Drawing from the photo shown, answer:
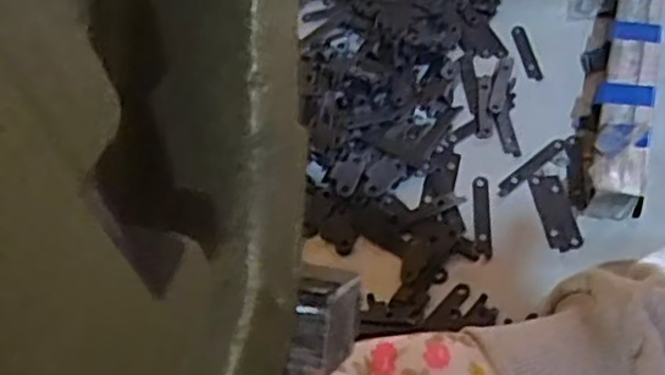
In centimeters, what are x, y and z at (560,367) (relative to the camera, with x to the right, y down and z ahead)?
(8.1, 6.4, 26.7)

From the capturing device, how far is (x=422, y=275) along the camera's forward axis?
1.313 feet

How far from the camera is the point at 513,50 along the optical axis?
1.628 feet

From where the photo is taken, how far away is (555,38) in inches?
20.01

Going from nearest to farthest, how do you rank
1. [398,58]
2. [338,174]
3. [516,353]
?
1. [516,353]
2. [338,174]
3. [398,58]

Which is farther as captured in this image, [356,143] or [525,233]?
[356,143]

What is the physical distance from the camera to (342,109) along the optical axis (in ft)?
1.547

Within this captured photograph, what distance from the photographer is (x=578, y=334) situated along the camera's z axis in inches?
11.01

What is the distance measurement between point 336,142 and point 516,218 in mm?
111

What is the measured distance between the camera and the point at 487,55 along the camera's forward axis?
50.0 centimetres

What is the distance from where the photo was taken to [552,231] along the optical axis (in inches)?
15.91

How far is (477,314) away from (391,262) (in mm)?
55

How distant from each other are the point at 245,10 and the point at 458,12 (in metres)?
0.407

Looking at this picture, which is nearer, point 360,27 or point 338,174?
point 338,174

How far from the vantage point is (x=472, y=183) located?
432 mm

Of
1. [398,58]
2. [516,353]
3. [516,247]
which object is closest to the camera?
[516,353]

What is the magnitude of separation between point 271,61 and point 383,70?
1.143 feet

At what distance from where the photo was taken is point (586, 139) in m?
0.436

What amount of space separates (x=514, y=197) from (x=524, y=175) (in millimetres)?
15

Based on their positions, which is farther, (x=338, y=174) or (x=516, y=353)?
(x=338, y=174)

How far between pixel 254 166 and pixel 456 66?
361mm

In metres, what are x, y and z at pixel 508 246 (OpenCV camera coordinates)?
(0.092, 0.031, 0.403)

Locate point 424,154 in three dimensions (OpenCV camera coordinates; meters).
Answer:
(0.053, -0.019, 0.447)
